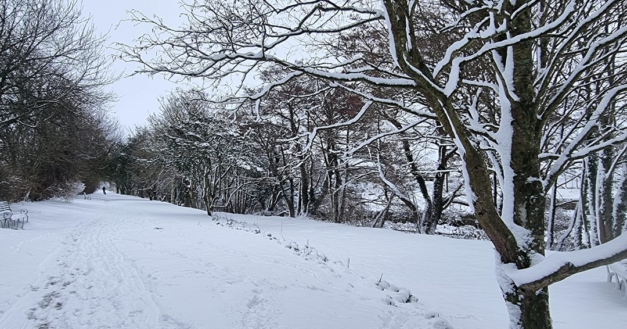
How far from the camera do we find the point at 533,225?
2338 mm

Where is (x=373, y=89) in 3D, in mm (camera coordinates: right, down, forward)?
(1457, -1827, 7641)

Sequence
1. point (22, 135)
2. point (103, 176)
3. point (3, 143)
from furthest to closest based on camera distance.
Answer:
1. point (103, 176)
2. point (22, 135)
3. point (3, 143)

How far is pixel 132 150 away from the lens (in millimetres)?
35625

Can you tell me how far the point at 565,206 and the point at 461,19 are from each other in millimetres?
15230

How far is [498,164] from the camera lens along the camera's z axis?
2.81 m

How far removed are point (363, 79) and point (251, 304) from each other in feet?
9.91

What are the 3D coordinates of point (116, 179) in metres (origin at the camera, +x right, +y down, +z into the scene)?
(-24.58, 1.85, 39.03)

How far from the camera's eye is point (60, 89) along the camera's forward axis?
37.2ft

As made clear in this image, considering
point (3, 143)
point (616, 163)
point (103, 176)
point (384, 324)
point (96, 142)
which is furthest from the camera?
point (103, 176)

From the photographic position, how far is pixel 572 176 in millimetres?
11469

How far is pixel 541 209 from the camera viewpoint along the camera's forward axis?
2.35m

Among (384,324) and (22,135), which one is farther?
(22,135)

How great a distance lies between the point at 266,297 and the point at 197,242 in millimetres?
4200

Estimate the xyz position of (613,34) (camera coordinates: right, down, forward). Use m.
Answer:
(2.13, -0.92, 2.21)

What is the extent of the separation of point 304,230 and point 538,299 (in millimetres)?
9131

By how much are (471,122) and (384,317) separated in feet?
7.89

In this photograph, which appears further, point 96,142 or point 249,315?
point 96,142

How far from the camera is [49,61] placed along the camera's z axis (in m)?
10.8

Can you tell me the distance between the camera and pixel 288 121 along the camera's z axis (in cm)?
1636

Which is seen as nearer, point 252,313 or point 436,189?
point 252,313

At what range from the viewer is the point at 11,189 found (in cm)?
1338

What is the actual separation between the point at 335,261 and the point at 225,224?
6.71 m
